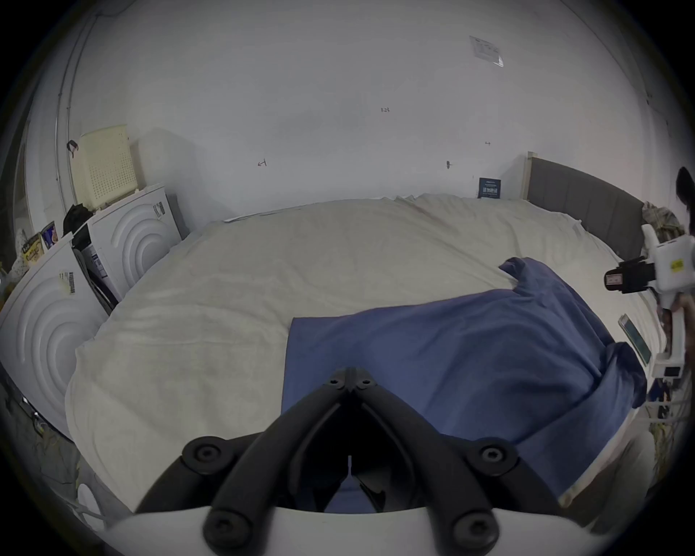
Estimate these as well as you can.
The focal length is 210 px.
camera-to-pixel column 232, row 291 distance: 41.0 centimeters.
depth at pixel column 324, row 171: 94.7 centimeters.
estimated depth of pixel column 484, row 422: 16.4 centimeters.
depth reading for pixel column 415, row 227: 60.5 centimeters.
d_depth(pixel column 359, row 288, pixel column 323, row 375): 14.2 centimeters.
